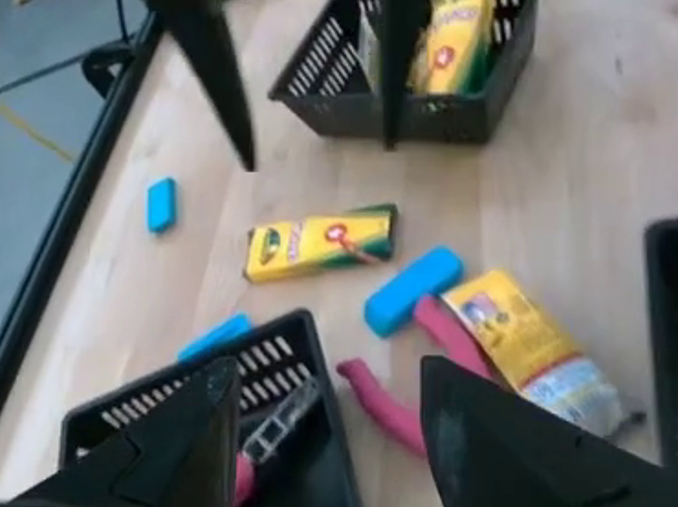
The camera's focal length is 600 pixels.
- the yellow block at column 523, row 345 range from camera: 26.5cm
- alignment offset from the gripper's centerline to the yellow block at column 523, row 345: right: 10.2cm, then down: 6.5cm
